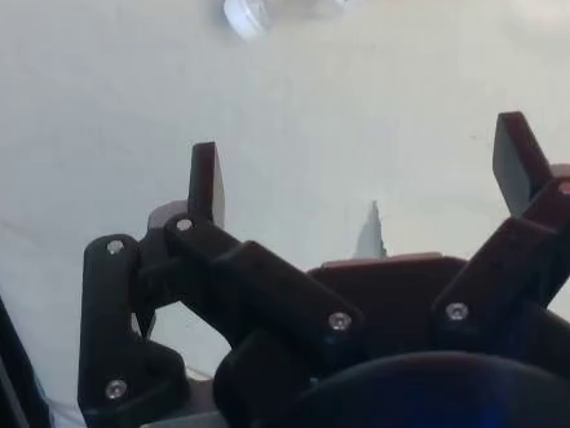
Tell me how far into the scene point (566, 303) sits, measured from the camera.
780 mm

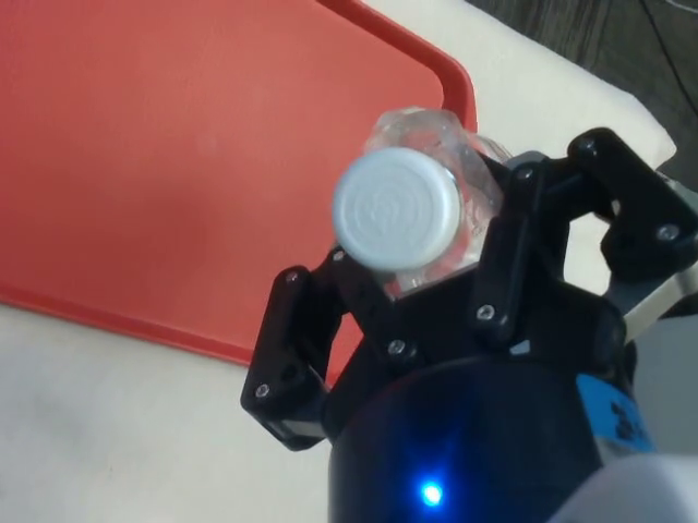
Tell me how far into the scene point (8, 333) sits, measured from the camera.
382 mm

